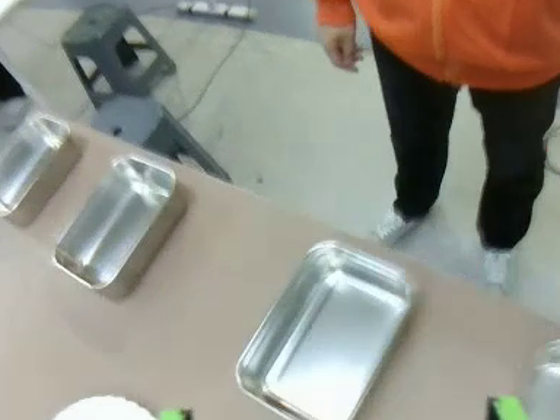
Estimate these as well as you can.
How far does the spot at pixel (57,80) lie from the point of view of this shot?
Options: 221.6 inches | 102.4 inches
102.4 inches
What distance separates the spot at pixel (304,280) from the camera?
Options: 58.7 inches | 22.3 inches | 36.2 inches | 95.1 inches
22.3 inches
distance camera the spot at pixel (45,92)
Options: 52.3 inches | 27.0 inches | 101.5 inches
101.5 inches
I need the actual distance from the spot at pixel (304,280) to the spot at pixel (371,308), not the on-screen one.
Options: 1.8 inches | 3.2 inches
3.2 inches
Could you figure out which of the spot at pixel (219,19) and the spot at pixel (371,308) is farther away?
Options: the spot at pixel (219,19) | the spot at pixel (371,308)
the spot at pixel (219,19)
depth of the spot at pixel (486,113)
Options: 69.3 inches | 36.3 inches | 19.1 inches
36.3 inches
